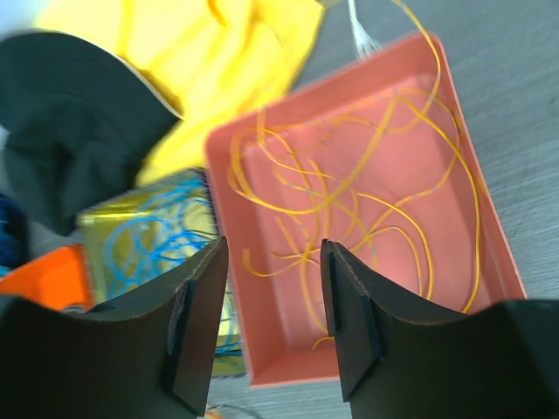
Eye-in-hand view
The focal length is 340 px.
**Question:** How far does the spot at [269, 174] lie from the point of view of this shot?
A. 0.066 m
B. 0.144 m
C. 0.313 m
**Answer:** C

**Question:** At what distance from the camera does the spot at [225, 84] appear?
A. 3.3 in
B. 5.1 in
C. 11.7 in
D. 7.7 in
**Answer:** C

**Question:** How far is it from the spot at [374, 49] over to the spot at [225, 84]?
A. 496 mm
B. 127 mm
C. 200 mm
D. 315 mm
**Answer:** B

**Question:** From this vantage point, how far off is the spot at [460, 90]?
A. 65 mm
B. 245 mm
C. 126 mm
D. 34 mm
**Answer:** B

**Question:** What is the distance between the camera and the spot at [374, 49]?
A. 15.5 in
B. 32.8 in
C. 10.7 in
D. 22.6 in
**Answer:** C

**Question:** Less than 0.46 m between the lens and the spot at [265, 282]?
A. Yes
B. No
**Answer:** A

